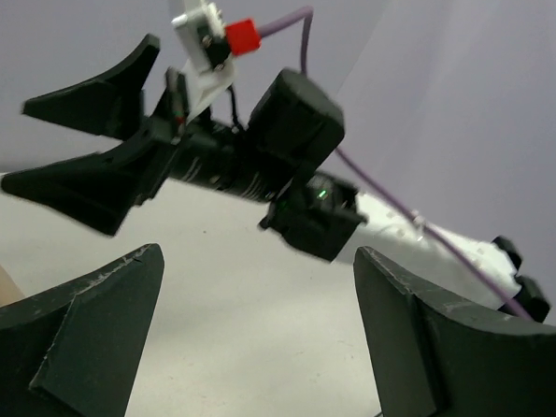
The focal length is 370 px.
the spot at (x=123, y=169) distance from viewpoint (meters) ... 0.229
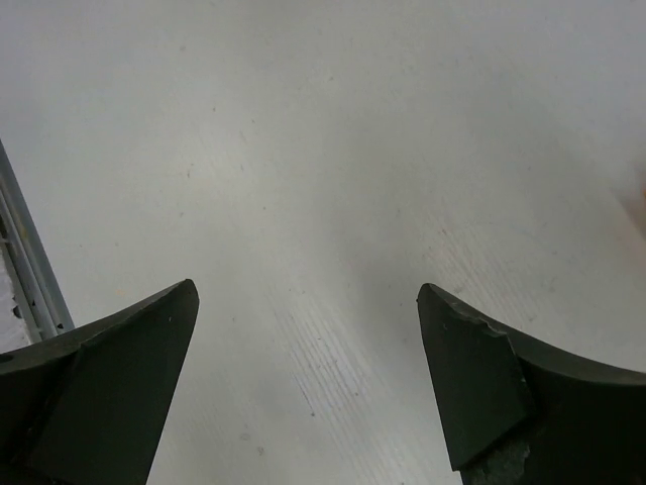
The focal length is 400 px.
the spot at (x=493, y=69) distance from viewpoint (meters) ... 0.269
